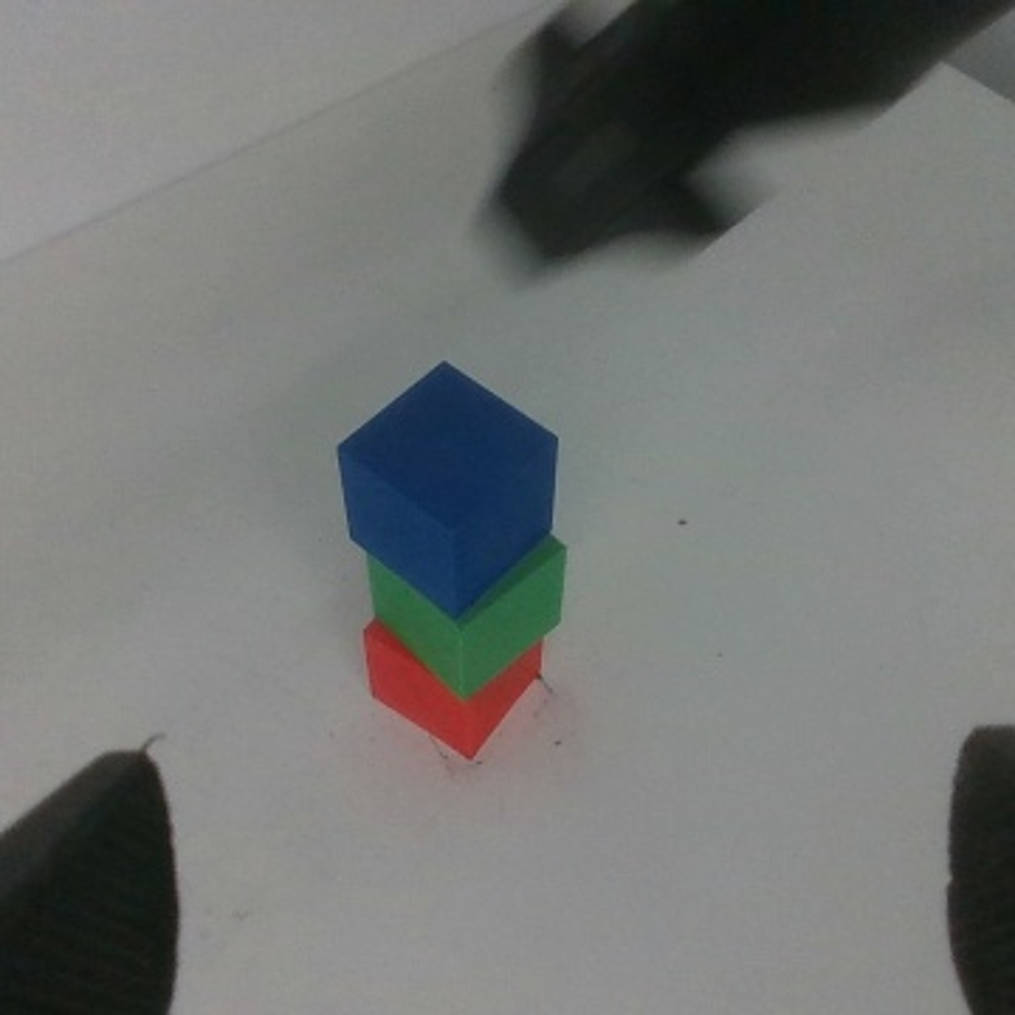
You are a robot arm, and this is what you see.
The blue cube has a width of seven centimetres.
